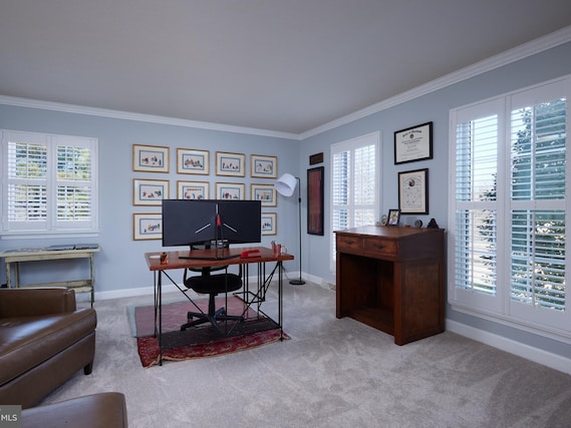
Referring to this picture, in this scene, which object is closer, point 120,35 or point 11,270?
point 120,35

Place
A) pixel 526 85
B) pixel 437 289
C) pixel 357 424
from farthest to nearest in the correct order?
pixel 437 289 > pixel 526 85 > pixel 357 424

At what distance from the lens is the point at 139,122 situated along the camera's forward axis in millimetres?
4300

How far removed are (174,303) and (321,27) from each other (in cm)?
347

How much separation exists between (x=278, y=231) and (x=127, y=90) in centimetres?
307

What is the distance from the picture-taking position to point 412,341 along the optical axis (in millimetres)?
2911

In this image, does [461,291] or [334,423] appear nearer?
[334,423]

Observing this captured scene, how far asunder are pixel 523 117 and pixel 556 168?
1.63 ft

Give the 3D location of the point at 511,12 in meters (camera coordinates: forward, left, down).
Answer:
(2.14, -1.51, -1.35)

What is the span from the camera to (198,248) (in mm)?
3116

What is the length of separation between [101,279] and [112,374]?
7.25 feet

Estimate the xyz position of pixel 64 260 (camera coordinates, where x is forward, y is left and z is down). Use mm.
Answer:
(3858, 2832, 590)

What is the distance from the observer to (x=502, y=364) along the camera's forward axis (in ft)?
8.23

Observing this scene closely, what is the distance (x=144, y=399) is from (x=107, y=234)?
278cm

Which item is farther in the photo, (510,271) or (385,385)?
(510,271)

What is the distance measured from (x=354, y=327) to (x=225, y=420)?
5.98 ft

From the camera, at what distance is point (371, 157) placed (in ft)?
13.4

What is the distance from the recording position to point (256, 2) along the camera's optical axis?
6.51ft

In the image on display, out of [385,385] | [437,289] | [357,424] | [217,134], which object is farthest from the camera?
[217,134]

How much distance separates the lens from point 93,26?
2195 mm

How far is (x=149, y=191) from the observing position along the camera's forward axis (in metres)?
4.37

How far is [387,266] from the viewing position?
3.71 m

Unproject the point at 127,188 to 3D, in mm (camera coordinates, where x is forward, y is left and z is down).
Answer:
(4240, 2204, -352)
